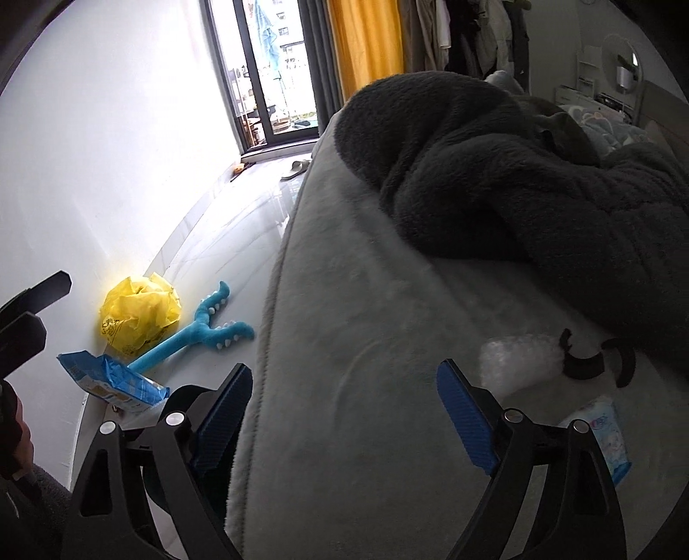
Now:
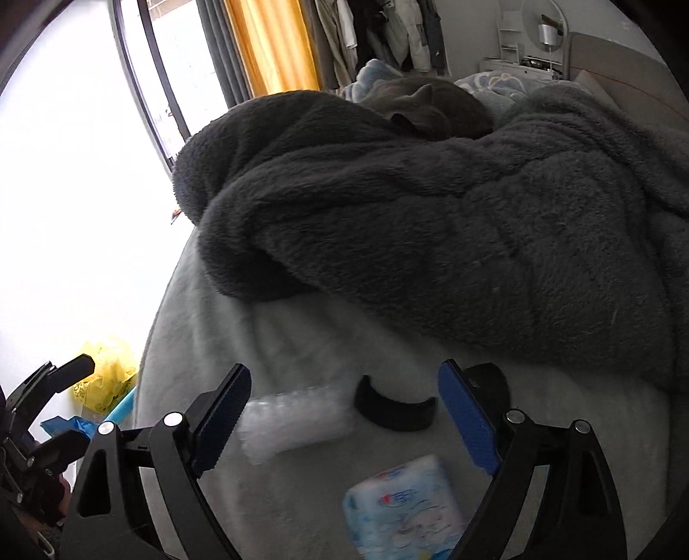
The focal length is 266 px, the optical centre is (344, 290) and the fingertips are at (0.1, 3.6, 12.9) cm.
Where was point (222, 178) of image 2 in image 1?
[429, 131]
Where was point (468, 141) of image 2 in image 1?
[606, 173]
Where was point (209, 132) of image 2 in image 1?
[409, 84]
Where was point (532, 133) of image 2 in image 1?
[643, 181]
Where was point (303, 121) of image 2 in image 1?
[500, 110]
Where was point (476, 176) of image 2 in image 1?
[616, 202]
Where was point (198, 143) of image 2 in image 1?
[398, 89]
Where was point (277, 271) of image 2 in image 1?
[474, 232]
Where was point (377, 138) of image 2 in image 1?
[539, 146]
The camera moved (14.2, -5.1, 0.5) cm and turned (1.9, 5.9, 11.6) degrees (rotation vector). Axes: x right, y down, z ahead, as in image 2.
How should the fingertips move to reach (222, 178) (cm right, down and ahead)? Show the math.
Match in image 1: (429, 131)
Lens distortion: too large to triangulate
Estimated depth: about 21.6 cm
Right of the camera: about -11.5 cm
Down from the camera: about -10.6 cm
From the fingertips = (right, down, depth) - fingertips = (-11.5, -10.6, 21.6) - (0.1, 3.6, 12.9) = (-11.6, -14.2, 8.7) cm
Between the fingers? no
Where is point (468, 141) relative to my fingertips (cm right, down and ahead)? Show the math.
Match in image 1: (606, 173)
Lens distortion: too large to triangulate
Estimated depth: about 19.8 cm
Right of the camera: about 11.5 cm
Down from the camera: about -13.8 cm
From the fingertips = (right, down, depth) - fingertips = (11.5, -13.8, 19.8) - (0.1, 3.6, 12.9) = (11.4, -17.4, 6.9) cm
Between the fingers? no
